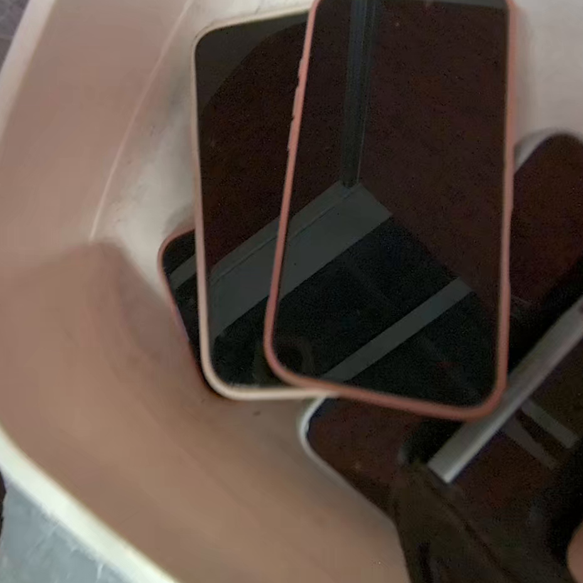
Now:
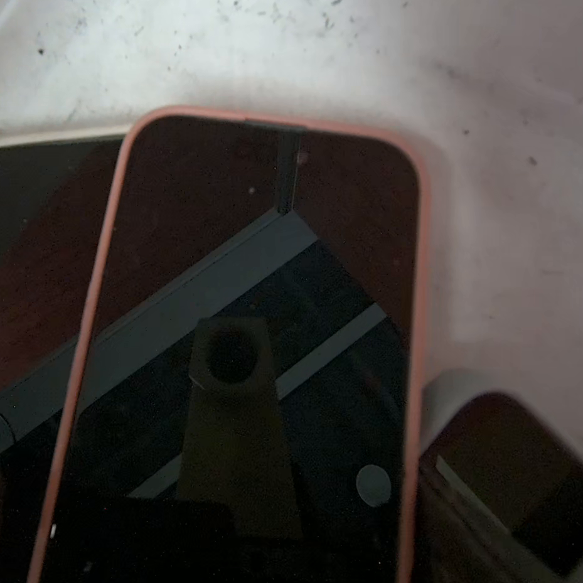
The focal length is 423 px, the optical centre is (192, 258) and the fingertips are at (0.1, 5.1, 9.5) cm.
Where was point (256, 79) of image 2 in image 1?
out of view
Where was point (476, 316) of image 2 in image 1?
[549, 117]
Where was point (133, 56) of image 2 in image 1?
out of view
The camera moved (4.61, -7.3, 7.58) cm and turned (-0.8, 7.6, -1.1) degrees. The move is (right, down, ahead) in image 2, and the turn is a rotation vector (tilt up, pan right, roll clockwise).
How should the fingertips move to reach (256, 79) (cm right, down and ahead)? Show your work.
Match in image 1: out of view, so can't triangulate
Estimated depth ≈ 12.2 cm
Right of the camera ≈ 1.8 cm
Down from the camera ≈ -4.8 cm
Offset = (right, down, depth) - fingertips = (1.8, -4.8, 12.2) - (0.1, 5.1, 9.5) = (1.7, -9.9, 2.7) cm
Between the fingers? no
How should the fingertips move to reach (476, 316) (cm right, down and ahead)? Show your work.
Match in image 1: (549, 117)
Lens distortion: small, but non-square pixels can throw off triangulation
Estimated depth ≈ 12.5 cm
Right of the camera = (x - centre x) * depth / focal length = (476 - 192) * 12.5 / 423 = 8.4 cm
Down from the camera = (y - centre y) * depth / focal length = (316 - 258) * 12.5 / 423 = 1.7 cm
Offset = (right, down, depth) - fingertips = (8.4, 1.7, 12.5) - (0.1, 5.1, 9.5) = (8.3, -3.4, 3.0) cm
Between the fingers? no
